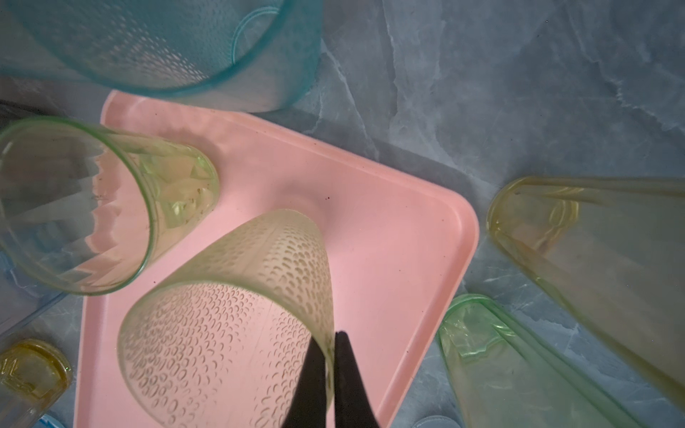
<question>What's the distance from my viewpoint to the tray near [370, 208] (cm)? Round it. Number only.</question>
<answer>18</answer>
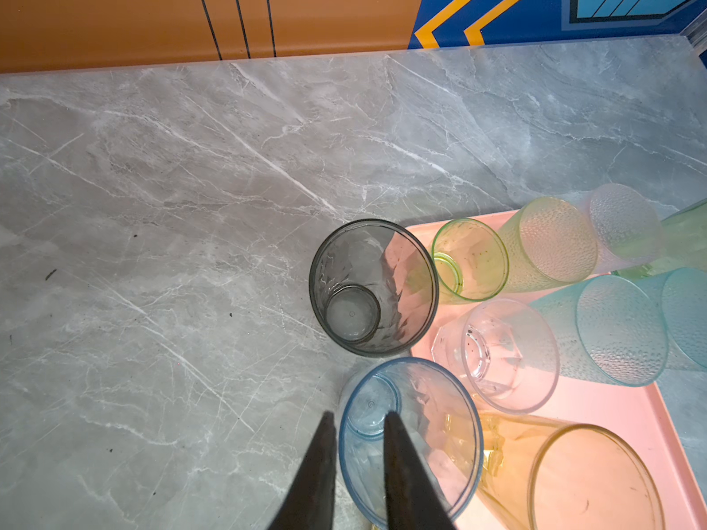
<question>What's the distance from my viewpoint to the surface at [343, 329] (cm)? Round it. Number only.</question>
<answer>31</answer>
